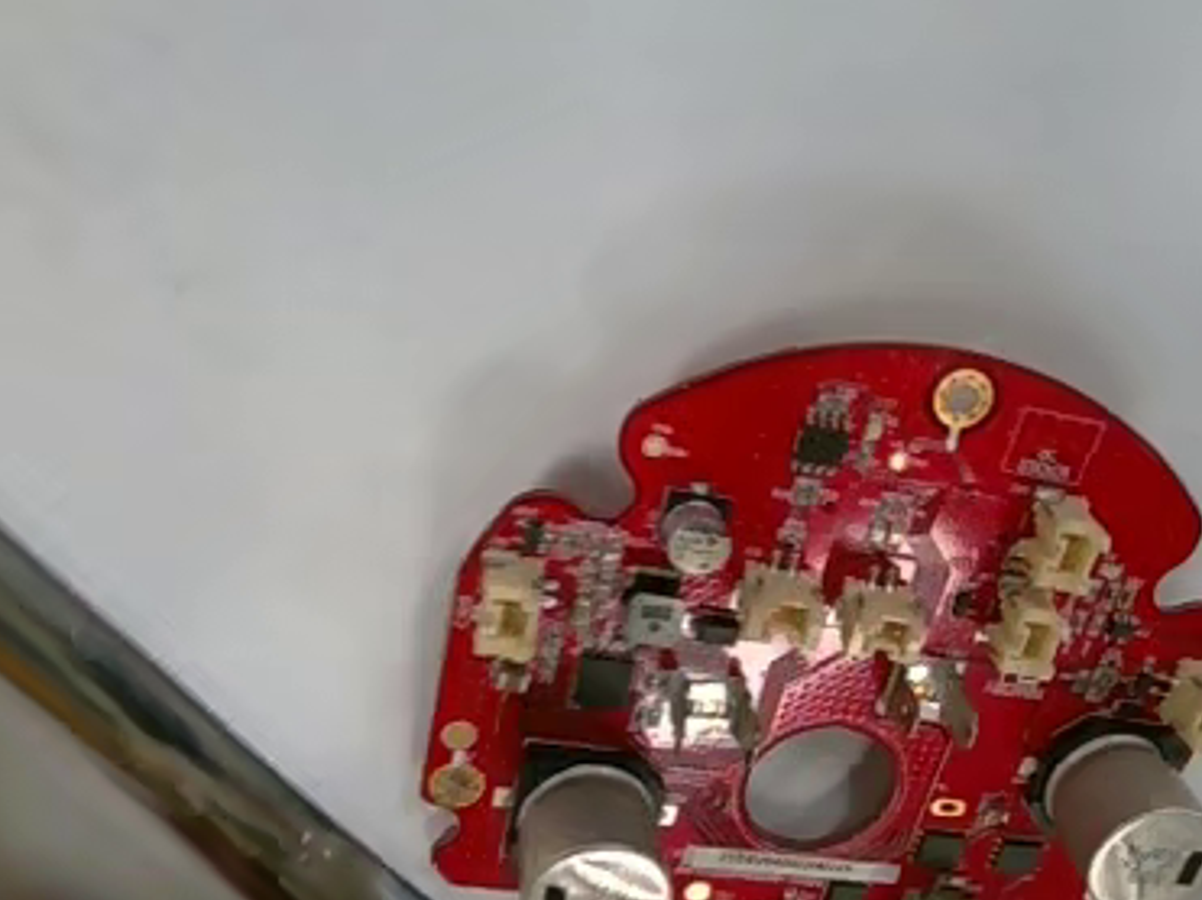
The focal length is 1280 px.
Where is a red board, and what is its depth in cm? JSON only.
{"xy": [899, 490], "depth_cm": 13.1}
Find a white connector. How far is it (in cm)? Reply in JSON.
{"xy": [1200, 707], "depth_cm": 14.7}
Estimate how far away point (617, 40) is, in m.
0.123
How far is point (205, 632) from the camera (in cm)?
13.6
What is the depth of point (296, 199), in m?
0.122
